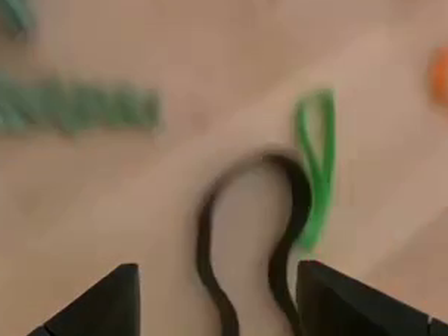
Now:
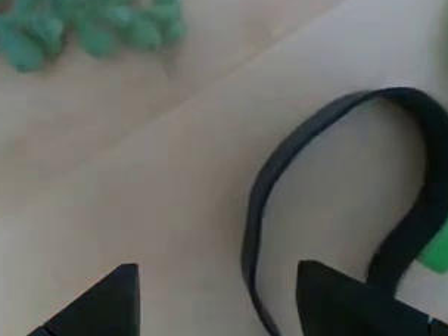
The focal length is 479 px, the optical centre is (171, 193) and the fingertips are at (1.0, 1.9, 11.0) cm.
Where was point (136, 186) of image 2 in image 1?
[128, 213]
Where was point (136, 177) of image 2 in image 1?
[128, 207]
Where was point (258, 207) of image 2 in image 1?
[205, 220]
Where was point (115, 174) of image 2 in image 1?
[115, 205]
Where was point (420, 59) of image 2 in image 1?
[284, 140]
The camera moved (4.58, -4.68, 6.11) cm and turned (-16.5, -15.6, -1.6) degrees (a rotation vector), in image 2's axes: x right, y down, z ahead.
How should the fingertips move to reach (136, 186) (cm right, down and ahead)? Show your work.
Same point in image 1: (128, 213)
Lens distortion: small
With the camera's turn undone = (128, 213) rotated by (16.5, 15.6, 1.6) degrees = (263, 72)
Disparity in x = 263 - 136 = 127 px
Pixels from centre = 263 - 171 = 92 px
Depth = (focal length · move right - pixels from centre · move ahead) / disparity = (479 · 4.58 - 92 · 6.11) / 127 = (2193.82 - 562.12) / 127 = 1631.7 / 127 = 12.8 cm
Right of the camera = (x - centre x) · depth / focal length = (136 - 171) · 12.8 / 479 = -0.9 cm
Down from the camera = (y - centre y) · depth / focal length = (186 - 193) · 12.8 / 479 = -0.2 cm
Offset = (right, down, depth) - fingertips = (-0.9, -0.2, 12.8) - (1.0, 1.9, 11.0) = (-1.9, -2.1, 1.8) cm
Between the fingers? no
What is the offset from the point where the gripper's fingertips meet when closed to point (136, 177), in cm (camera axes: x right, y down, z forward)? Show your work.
Same point in image 1: (128, 207)
Lens distortion: small
With the camera's turn undone = (128, 207) rotated by (16.5, 15.6, 1.6) degrees = (263, 65)
Disparity in x = 263 - 136 = 127 px
Pixels from centre = 263 - 171 = 92 px
Depth = (focal length · move right - pixels from centre · move ahead) / disparity = (479 · 4.58 - 92 · 6.11) / 127 = (2193.82 - 562.12) / 127 = 1631.7 / 127 = 12.8 cm
Right of the camera = (x - centre x) · depth / focal length = (136 - 171) · 12.8 / 479 = -0.9 cm
Down from the camera = (y - centre y) · depth / focal length = (177 - 193) · 12.8 / 479 = -0.4 cm
Offset = (right, down, depth) - fingertips = (-0.9, -0.4, 12.8) - (1.0, 1.9, 11.0) = (-1.9, -2.3, 1.8) cm
Between the fingers? no
